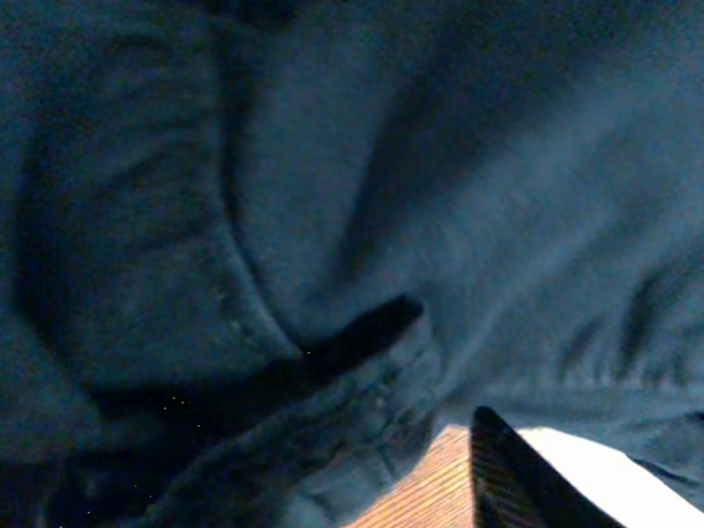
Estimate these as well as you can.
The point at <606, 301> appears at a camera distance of 15.9 centimeters.
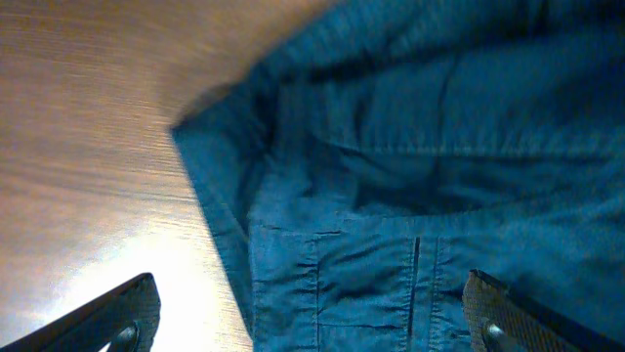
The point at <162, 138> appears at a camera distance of 22.3 centimeters.
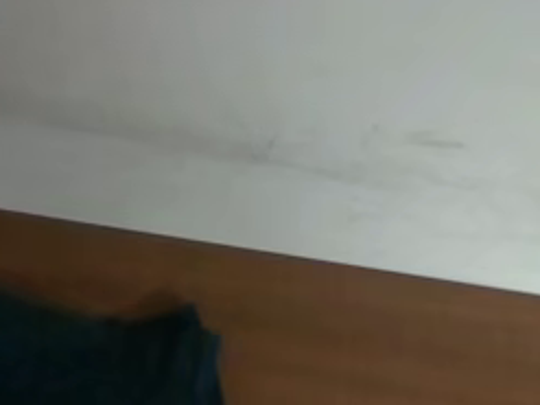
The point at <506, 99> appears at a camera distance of 43.7 centimeters.
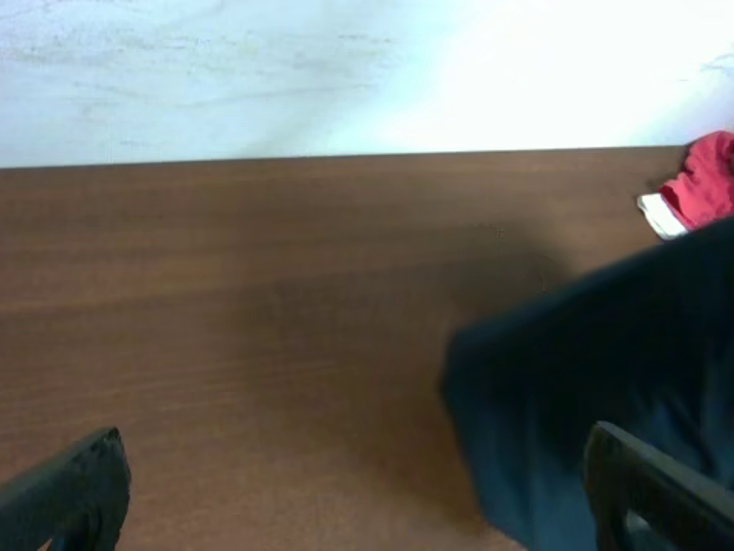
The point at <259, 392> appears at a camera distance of 40.4 centimeters.
